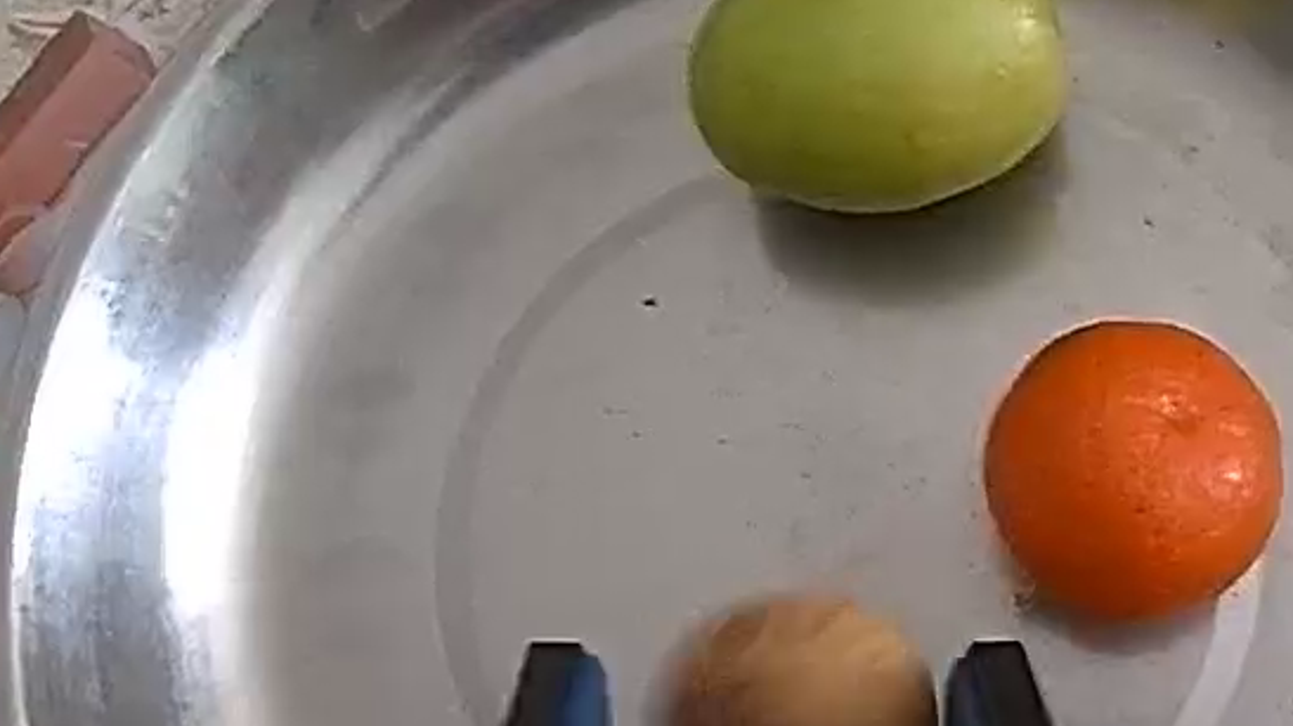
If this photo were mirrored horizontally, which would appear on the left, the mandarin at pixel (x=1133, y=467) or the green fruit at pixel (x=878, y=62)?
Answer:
the mandarin
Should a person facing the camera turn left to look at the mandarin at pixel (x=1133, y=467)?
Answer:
yes
